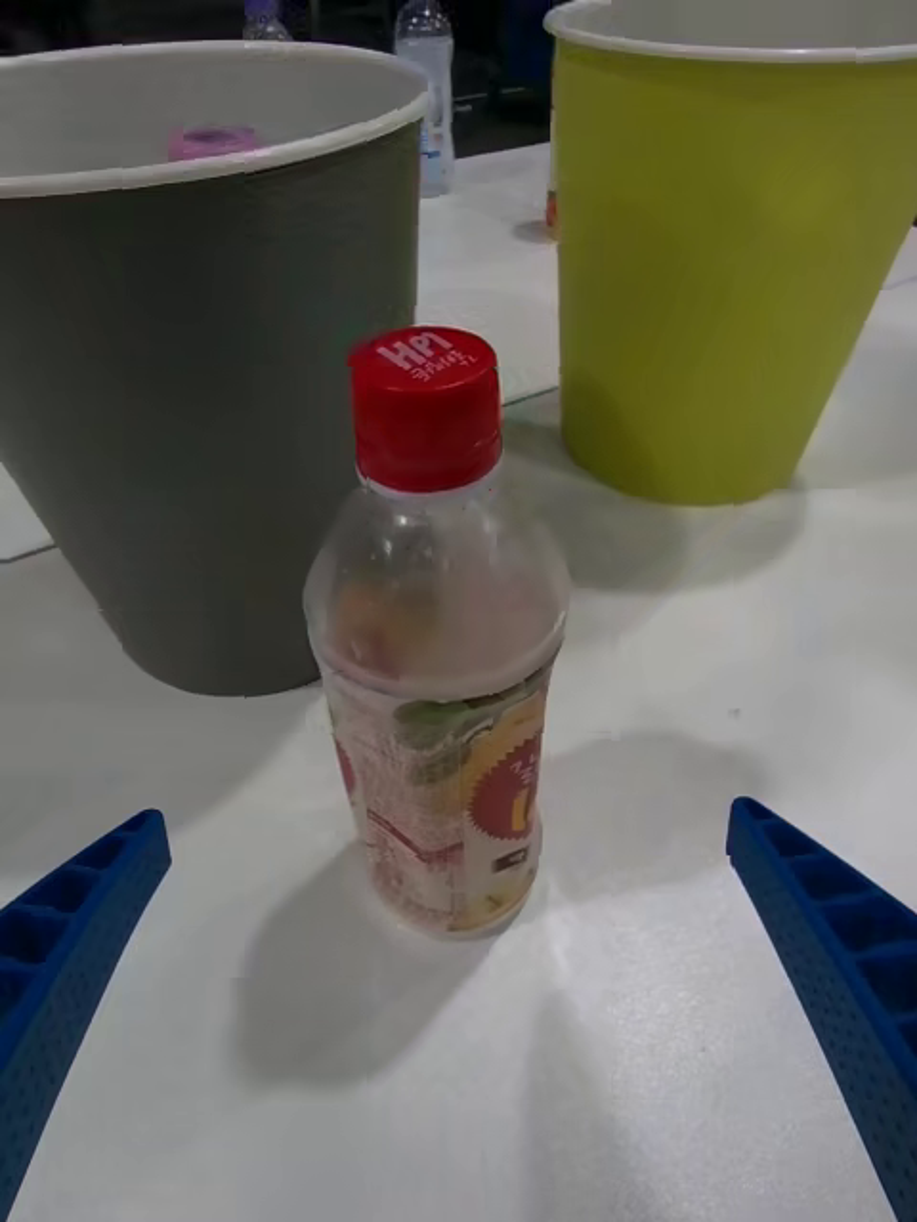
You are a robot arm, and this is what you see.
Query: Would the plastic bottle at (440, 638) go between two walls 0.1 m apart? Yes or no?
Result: Yes.
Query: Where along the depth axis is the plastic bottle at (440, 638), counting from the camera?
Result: Around 0.168 m.
